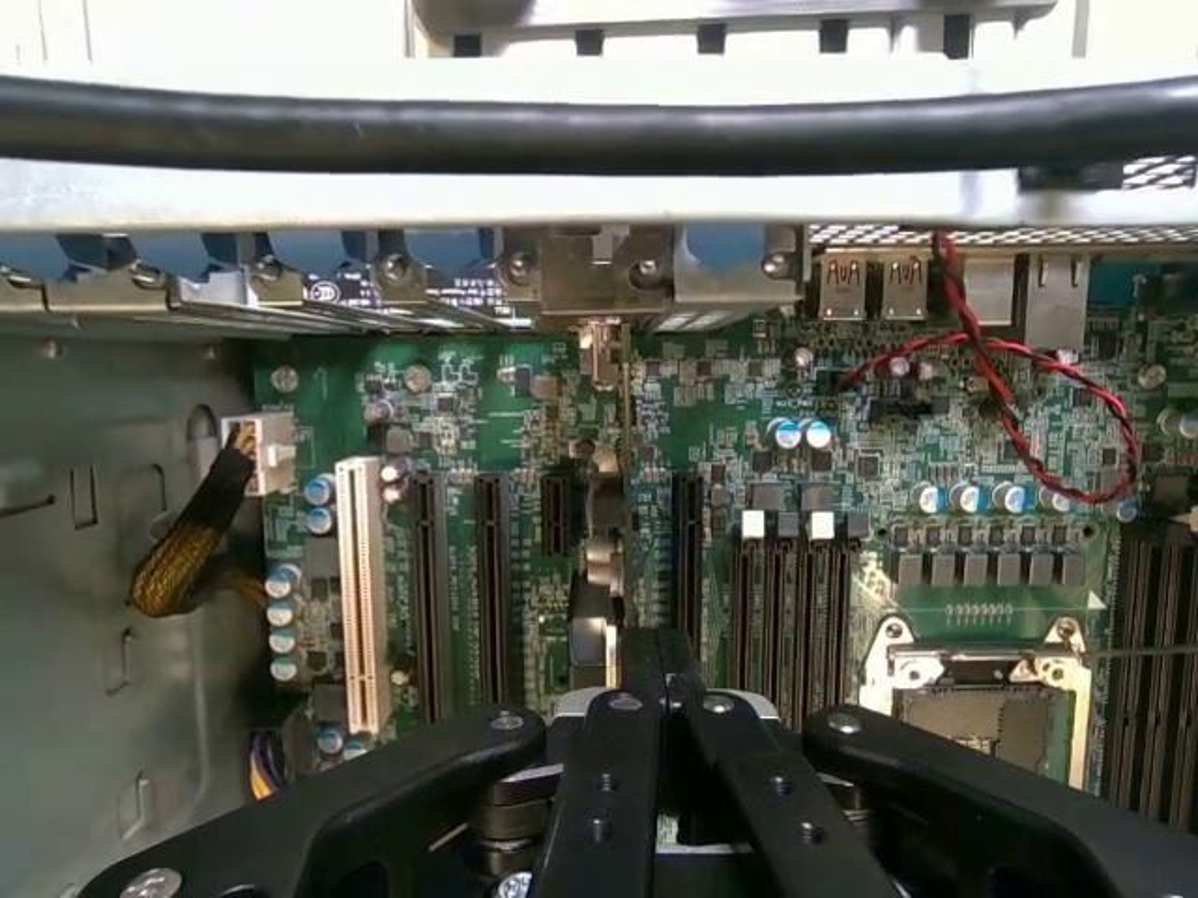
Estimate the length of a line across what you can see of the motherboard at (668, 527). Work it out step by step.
Real size ≈ 27.7 cm
Opposite edges: (266, 527), (1157, 527)
Size in the image = 1157 − 266 = 891 px
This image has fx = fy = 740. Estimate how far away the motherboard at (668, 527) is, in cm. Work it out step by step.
Distance = focal length × real size ÷ size in the image = 740 × 27.7 ÷ 891 = 23.0 cm
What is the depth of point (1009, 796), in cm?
8.7
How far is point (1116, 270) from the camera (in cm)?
21.5
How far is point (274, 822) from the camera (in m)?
0.081
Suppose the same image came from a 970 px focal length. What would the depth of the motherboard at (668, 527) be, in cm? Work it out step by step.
Distance = focal length × real size ÷ size in the image = 970 × 27.7 ÷ 891 = 30.2 cm
